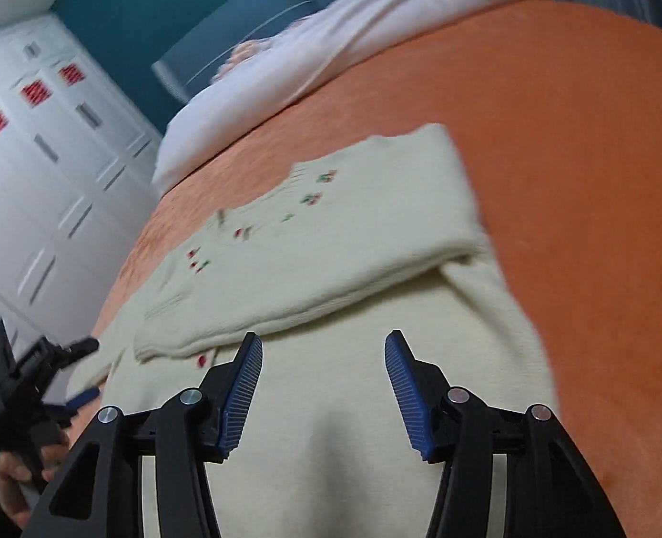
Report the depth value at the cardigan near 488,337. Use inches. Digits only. 5.1
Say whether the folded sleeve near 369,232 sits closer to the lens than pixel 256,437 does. no
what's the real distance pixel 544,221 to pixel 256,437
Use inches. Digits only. 9.2
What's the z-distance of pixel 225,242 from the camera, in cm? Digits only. 34.8
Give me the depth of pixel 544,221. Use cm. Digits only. 16.0
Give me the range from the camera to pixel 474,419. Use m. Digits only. 0.065
